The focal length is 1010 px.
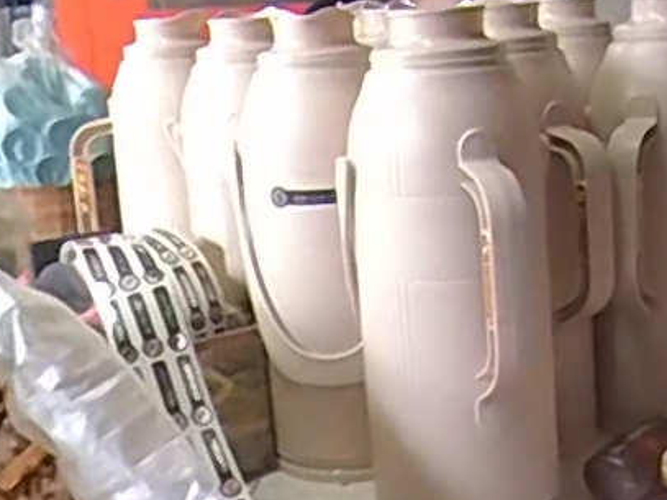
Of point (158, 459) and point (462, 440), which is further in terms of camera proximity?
point (462, 440)

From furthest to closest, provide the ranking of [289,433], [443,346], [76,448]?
1. [289,433]
2. [443,346]
3. [76,448]

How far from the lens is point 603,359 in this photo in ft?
2.69

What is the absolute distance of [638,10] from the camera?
81.4 cm

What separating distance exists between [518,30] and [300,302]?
0.904ft

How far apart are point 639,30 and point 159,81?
1.520 ft

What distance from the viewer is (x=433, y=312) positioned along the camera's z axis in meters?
0.64

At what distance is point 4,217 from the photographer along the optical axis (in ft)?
7.61

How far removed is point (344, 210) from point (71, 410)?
233mm

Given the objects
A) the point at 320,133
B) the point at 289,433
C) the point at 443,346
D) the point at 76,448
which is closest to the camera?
the point at 76,448

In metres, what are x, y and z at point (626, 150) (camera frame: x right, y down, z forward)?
(0.219, -0.075, 0.739)

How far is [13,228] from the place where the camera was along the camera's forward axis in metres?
2.32

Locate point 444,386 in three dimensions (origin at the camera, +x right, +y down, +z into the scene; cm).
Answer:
(7.3, 8.9, 65.1)

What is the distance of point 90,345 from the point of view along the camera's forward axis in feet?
1.89

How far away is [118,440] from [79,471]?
0.03 metres

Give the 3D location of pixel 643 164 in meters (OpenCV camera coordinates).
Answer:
(0.232, -0.064, 0.738)

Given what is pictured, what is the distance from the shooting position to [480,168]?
60.9cm

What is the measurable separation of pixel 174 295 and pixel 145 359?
0.281ft

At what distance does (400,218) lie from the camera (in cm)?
65.2

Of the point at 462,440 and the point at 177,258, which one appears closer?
the point at 462,440

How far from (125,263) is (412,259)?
27.7 cm

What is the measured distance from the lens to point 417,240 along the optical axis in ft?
2.12

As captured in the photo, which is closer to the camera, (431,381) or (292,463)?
(431,381)
